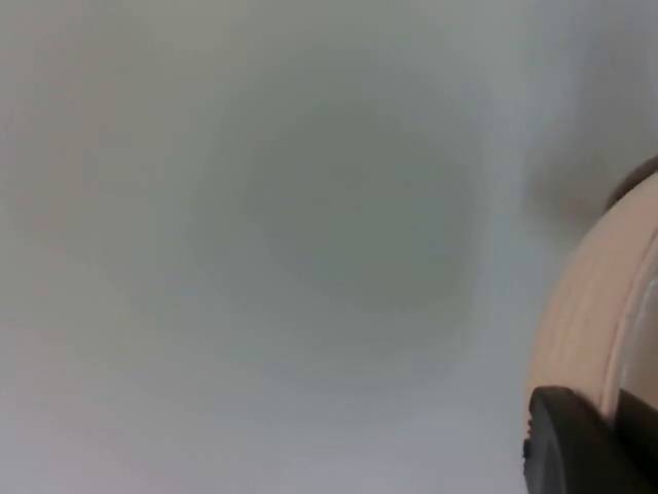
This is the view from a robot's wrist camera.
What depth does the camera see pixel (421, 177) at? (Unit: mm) Pixel (421, 177) lies at roughly 375 millimetres from the camera.
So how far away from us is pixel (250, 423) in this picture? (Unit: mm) From the lens, pixel (250, 423) is about 337 millimetres away.
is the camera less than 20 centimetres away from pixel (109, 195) no
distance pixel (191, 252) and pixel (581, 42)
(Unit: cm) From pixel (191, 252) to pixel (581, 42) it is 28.2 centimetres.
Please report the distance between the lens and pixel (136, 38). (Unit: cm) Pixel (136, 38) has a depth from the camera of 35.5 centimetres.
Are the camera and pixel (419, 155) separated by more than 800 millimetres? no
